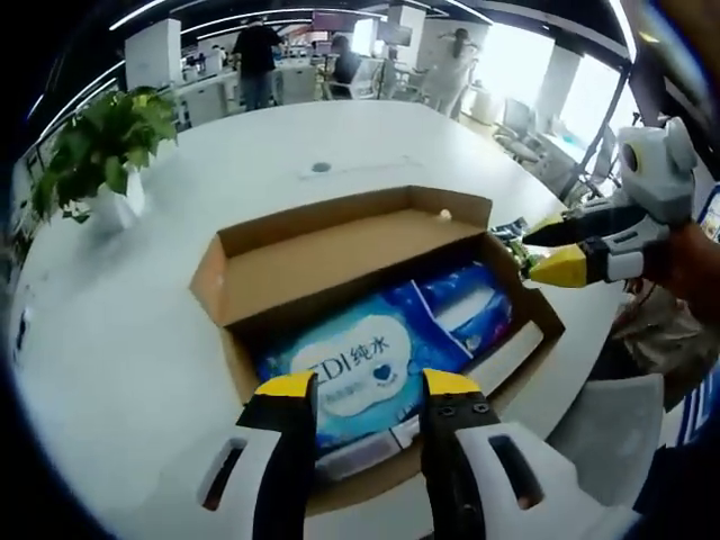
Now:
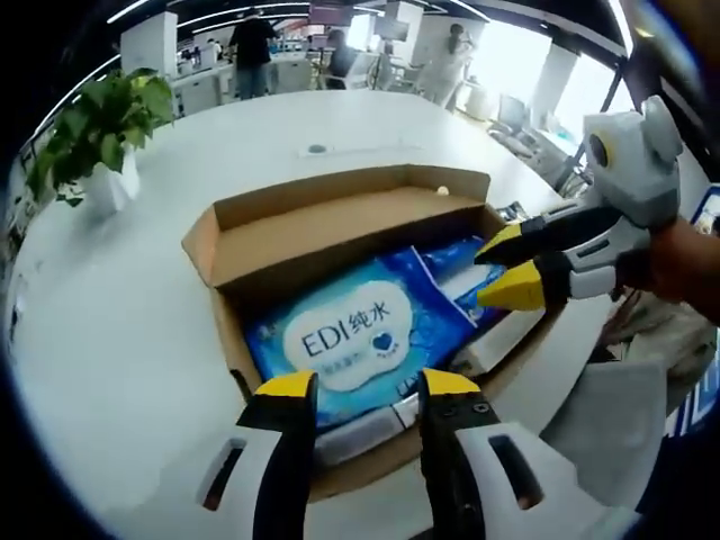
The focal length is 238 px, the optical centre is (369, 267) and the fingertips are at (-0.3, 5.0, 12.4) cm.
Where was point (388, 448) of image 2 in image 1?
[386, 467]
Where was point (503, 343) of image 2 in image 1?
[500, 371]
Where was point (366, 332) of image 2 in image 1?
[367, 364]
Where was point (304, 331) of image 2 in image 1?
[309, 363]
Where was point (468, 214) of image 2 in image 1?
[469, 242]
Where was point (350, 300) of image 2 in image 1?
[351, 334]
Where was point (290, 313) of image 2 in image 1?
[295, 346]
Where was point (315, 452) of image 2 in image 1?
[318, 468]
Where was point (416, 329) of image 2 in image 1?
[414, 359]
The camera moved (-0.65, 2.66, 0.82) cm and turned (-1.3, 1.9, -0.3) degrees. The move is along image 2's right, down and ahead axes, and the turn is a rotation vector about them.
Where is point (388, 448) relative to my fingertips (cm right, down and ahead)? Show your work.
In image 1: (386, 467)
Lens distortion: large, but it has little effect on this depth
Corrected for the turn = (386, 467) rotated by (1.3, -1.9, 0.3) degrees = (377, 458)
Shift in x = 377 - 388 = -11 px
Pixels from centre = 377 - 369 = 8 px
Depth = (focal length * move right - pixels from centre * move ahead) / shift = (238 * (-0.65) - 8 * 0.82) / (-11) = (-154.7 - 6.56) / (-11) = -161.26 / (-11) = 14.7 cm
Right of the camera ~ 1.5 cm
Down from the camera ~ 14.2 cm
Offset = (right, down, depth) - fingertips = (1.5, 14.2, 14.7) - (-0.3, 5.0, 12.4) = (1.8, 9.2, 2.3) cm
Is that point where the fingertips would close? no
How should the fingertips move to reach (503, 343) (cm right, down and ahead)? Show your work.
In image 1: (500, 371)
Lens distortion: too large to triangulate
Depth ~ 17.5 cm
Right of the camera ~ 11.6 cm
Down from the camera ~ 6.6 cm
Offset = (right, down, depth) - fingertips = (11.6, 6.6, 17.5) - (-0.3, 5.0, 12.4) = (11.9, 1.6, 5.1) cm
Is that point where the fingertips would close? no
